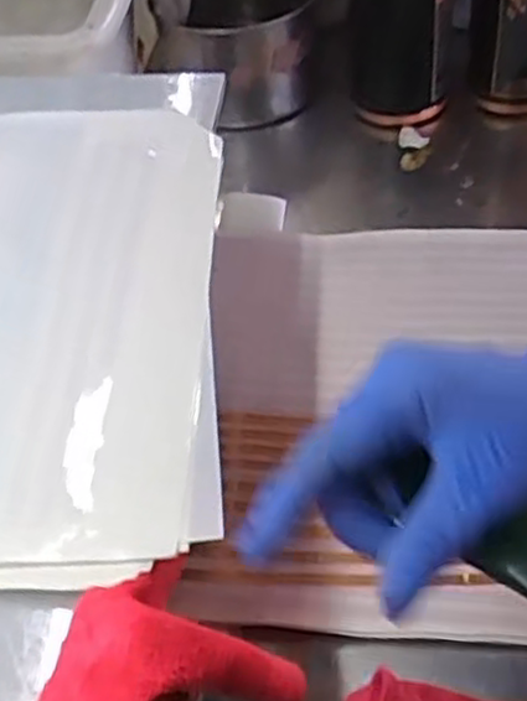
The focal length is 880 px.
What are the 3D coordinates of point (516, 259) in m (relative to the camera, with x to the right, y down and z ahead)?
(0.170, -0.061, 0.598)

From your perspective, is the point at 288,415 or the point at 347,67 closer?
the point at 288,415

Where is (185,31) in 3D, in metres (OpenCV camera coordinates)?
(-0.060, -0.244, 0.690)

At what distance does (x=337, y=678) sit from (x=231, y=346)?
0.216m

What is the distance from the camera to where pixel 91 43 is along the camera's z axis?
0.596 meters

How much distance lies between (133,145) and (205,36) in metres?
0.210

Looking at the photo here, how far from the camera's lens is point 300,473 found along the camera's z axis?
0.291 metres

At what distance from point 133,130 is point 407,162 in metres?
0.246

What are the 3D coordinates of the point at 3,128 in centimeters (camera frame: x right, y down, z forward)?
(-15.4, -13.1, 52.8)

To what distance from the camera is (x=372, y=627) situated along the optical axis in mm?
430

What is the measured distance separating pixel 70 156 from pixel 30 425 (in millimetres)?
177

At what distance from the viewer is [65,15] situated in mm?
914

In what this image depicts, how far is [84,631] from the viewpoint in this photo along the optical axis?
292 millimetres

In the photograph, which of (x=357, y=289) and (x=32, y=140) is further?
(x=357, y=289)

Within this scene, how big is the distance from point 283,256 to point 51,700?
0.392 metres

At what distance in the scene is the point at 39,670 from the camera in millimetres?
310

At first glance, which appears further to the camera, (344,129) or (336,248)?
(344,129)

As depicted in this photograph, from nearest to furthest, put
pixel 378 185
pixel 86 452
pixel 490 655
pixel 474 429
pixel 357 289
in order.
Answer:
pixel 474 429 → pixel 86 452 → pixel 490 655 → pixel 357 289 → pixel 378 185

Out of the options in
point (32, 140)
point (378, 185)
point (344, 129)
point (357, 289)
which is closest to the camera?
point (32, 140)

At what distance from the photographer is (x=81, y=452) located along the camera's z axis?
14.25 inches

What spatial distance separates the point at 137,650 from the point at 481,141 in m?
0.562

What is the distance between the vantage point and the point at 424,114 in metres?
0.710

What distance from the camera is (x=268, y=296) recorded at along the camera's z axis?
588 mm
